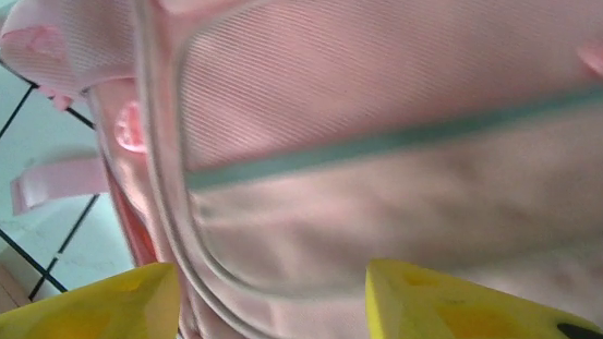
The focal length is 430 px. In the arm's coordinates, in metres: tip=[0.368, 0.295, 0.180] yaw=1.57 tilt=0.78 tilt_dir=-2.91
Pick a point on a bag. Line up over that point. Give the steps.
Bag: at (339, 62)
Spot straight below the gripper: (314, 270)
Offset right in the picture ≈ 0.015 m
Offset up in the picture ≈ 0.088 m
Picture right, in the arm's axes = (cos(yaw), sin(yaw)) = (cos(1.57), sin(1.57)) = (0.001, 1.000)
Picture up, in the arm's axes = (-sin(yaw), cos(yaw)) = (-1.000, 0.001)
Move = offset right * picture right + offset up * picture up = 0.015 * (0.001, 1.000) + 0.088 * (-1.000, 0.001) = (-0.088, 0.015) m
Goal = tip + move = (0.368, 0.295) + (-0.088, 0.015) = (0.280, 0.310) m
Distance to move = sqrt((-0.088)^2 + 0.015^2) = 0.089 m
Already lined up (within 0.02 m)? 0.089 >= 0.02, so no
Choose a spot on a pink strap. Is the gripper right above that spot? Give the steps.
Pink strap: at (80, 177)
Spot straight below the gripper: (314, 270)
Offset right in the picture ≈ -0.168 m
Offset up in the picture ≈ 0.060 m
Picture right, in the arm's axes = (cos(yaw), sin(yaw)) = (cos(1.57), sin(1.57)) = (0.001, 1.000)
Picture up, in the arm's axes = (-sin(yaw), cos(yaw)) = (-1.000, 0.001)
Move = offset right * picture right + offset up * picture up = -0.168 * (0.001, 1.000) + 0.060 * (-1.000, 0.001) = (-0.060, -0.168) m
Goal = tip + move = (0.368, 0.295) + (-0.060, -0.168) = (0.308, 0.127) m
Distance to move = sqrt((-0.060)^2 + (-0.168)^2) = 0.178 m
Lined up (within 0.02 m)? 0.178 >= 0.02, so no
